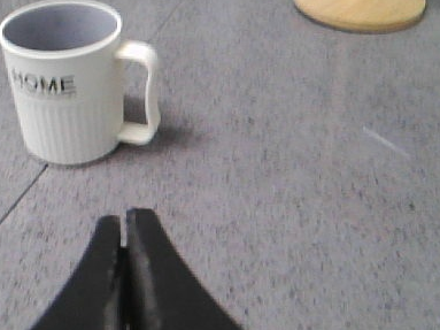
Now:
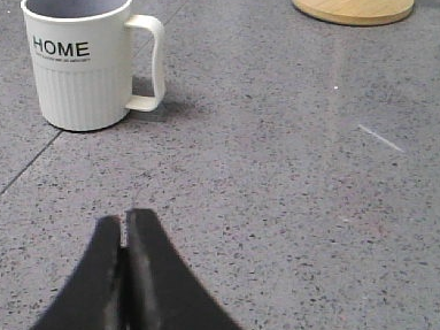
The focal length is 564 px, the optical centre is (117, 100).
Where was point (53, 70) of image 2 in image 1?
[36, 104]
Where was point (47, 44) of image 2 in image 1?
[28, 78]
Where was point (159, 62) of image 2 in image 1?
[152, 90]
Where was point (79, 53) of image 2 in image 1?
[64, 87]
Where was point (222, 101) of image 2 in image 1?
[222, 126]
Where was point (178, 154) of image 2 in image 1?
[175, 193]
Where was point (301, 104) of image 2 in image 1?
[307, 129]
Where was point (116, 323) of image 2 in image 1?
on the gripper
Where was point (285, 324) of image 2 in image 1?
out of view
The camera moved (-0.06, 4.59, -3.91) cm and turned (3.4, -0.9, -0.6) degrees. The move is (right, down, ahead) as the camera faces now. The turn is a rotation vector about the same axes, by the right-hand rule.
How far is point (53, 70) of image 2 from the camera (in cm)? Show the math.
In image 1: (36, 104)
Lens distortion: small
Without the rotation = (36, 104) rotated by (-3.4, 0.9, 0.6) degrees = (45, 137)
Parallax in y = 137 - 70 = 67 px
Pixels from centre = 137 - 100 = 37 px
Depth = (focal length * move down - pixels from centre * move ahead) / parallax = (564 * 4.59 - 37 * (-3.91)) / 67 = (2588.76 - (-144.67)) / 67 = 2733.43 / 67 = 40.8 cm
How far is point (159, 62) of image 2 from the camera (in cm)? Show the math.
In image 1: (152, 90)
Lens distortion: small
Without the rotation = (152, 90) rotated by (-3.4, 0.9, 0.6) degrees = (161, 124)
Parallax in y = 124 - 62 = 62 px
Pixels from centre = 124 - 100 = 24 px
Depth = (focal length * move down - pixels from centre * move ahead) / parallax = (564 * 4.59 - 24 * (-3.91)) / 62 = (2588.76 - (-93.84)) / 62 = 2682.6 / 62 = 43.3 cm
